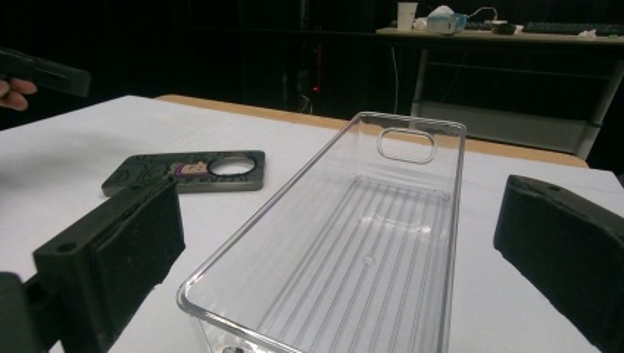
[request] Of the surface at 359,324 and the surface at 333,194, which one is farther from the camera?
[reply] the surface at 333,194
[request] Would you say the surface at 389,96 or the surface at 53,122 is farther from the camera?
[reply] the surface at 389,96
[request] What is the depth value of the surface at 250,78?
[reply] 1.575 m
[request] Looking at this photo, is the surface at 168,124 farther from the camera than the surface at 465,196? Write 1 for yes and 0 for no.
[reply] 1
